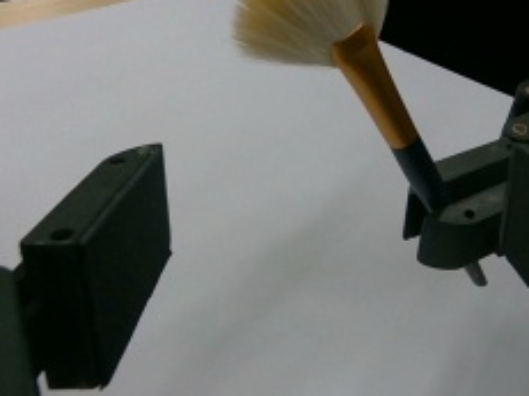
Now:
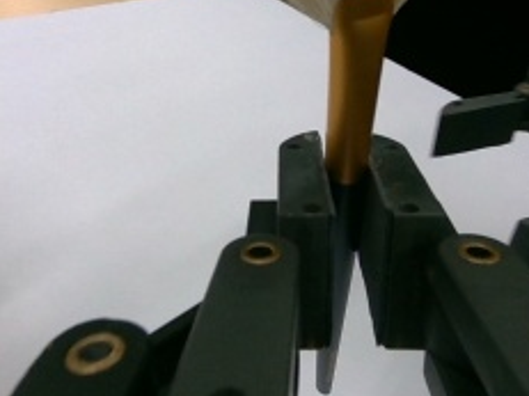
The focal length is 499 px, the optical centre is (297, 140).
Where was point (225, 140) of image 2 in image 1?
[210, 135]
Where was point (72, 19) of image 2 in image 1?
[56, 26]
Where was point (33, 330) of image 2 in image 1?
hidden
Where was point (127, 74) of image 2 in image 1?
[110, 76]
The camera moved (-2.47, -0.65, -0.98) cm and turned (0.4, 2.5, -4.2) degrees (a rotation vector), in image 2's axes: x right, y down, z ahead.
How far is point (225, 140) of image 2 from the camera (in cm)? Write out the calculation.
In image 1: (210, 135)
Lens distortion: small
Corrected for the turn = (210, 135) rotated by (-0.4, -2.5, 4.2) degrees = (188, 131)
Parallax in x = 188 - 225 = -37 px
Pixels from centre = 188 - 297 = -109 px
Depth = (focal length · move right - pixels from centre · move ahead) / parallax = (499 · (-2.47) - (-109) · (-0.98)) / (-37) = (-1232.53 - 106.82) / (-37) = -1339.35 / (-37) = 36.2 cm
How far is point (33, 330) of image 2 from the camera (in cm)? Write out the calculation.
In image 1: hidden, so can't triangulate
Depth ≈ 21.3 cm
